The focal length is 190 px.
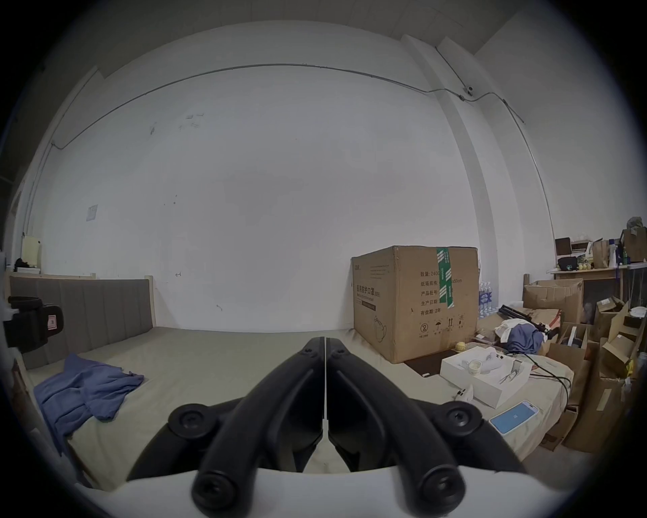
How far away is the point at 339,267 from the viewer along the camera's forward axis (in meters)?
1.325

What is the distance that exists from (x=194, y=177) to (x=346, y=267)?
4.495ft

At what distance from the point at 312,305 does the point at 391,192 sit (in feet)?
3.521

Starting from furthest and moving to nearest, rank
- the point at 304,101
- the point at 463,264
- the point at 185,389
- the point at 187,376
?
1. the point at 304,101
2. the point at 463,264
3. the point at 187,376
4. the point at 185,389

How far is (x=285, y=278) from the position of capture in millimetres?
1260

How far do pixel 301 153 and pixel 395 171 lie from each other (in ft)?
2.627

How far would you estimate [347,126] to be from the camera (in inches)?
56.65

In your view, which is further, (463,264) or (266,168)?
(266,168)

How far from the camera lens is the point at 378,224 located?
1.395 m

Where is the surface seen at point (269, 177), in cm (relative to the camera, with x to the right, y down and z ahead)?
(-39.3, -60.1, 129.4)

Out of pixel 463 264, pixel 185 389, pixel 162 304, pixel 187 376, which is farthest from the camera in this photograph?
pixel 162 304

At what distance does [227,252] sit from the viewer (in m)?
1.207

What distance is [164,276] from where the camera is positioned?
1105mm

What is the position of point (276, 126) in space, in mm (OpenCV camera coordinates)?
(-393, -1116, 1336)

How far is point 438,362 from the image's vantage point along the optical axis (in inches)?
24.72

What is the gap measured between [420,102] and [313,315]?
2720mm

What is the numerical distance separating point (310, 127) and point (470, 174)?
1841mm

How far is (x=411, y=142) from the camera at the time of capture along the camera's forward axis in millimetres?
1546

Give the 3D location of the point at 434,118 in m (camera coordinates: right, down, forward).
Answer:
(1.387, -1.747, 1.689)

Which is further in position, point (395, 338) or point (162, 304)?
point (162, 304)

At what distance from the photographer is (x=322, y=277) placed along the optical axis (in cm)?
130.0

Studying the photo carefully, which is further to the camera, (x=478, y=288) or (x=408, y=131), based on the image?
(x=408, y=131)

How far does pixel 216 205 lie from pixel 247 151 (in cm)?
49.1
